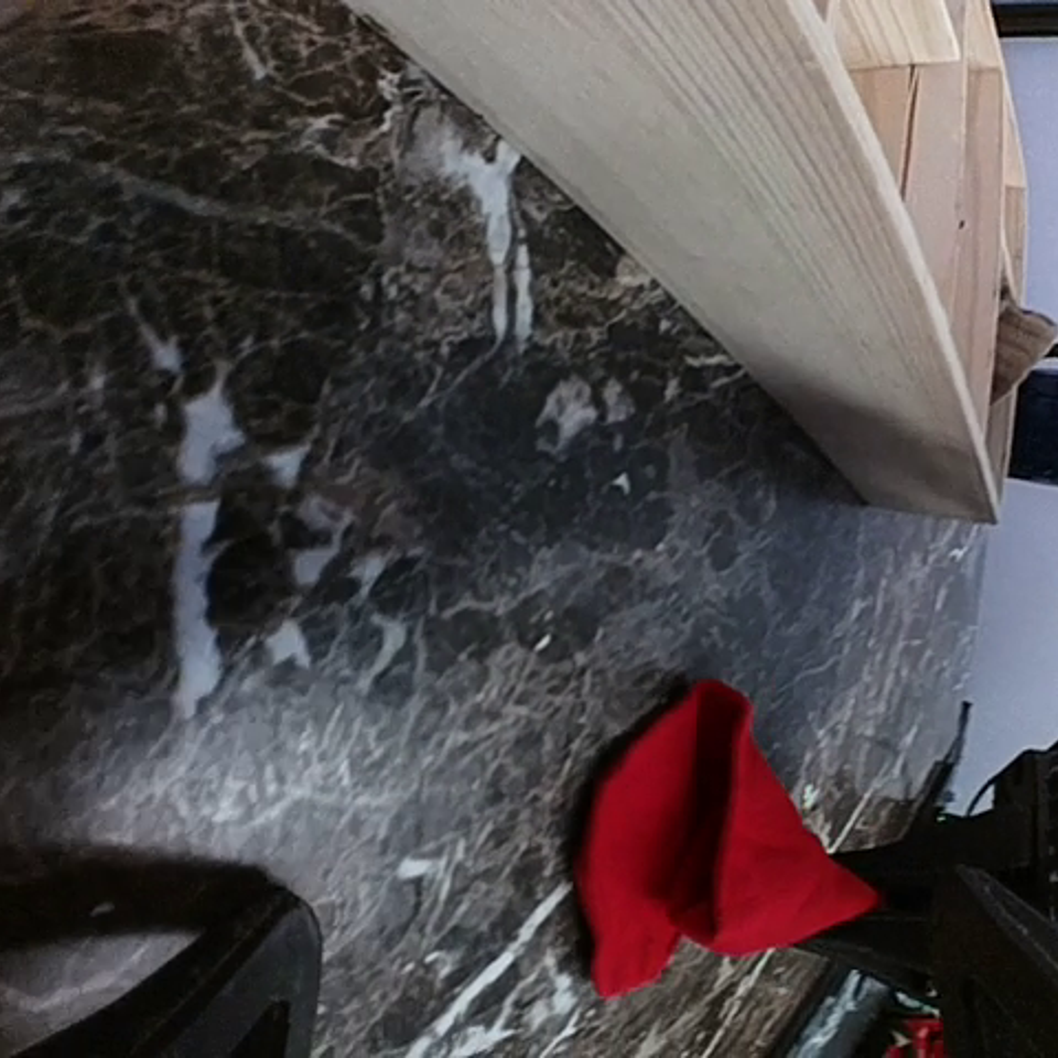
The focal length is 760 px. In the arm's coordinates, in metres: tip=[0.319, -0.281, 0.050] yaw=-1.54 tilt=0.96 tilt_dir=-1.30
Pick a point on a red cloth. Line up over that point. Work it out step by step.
Red cloth: pixel (693, 836)
Where the gripper would land: (413, 821)
Error right in the image ≈ 0.081 m
Error up in the image ≈ -0.048 m
Image right, in the arm's axes = (cos(yaw), sin(yaw)) = (cos(-1.54), sin(-1.54)) = (0.031, -1.000)
Image up, in the arm's axes = (-sin(yaw), cos(yaw)) = (1.000, 0.031)
Move = error right × image right + error up × image up = 0.081 × (0.031, -1.000) + (-0.048) × (1.000, 0.031) = (-0.045, -0.082) m
Target = tip + move = (0.319, -0.281) + (-0.045, -0.082) = (0.274, -0.363) m
Distance to move = √((-0.045)² + (-0.082)²) = 0.094 m
Lined up before moving (within 0.02 m)? 0.094 ≥ 0.02, so no
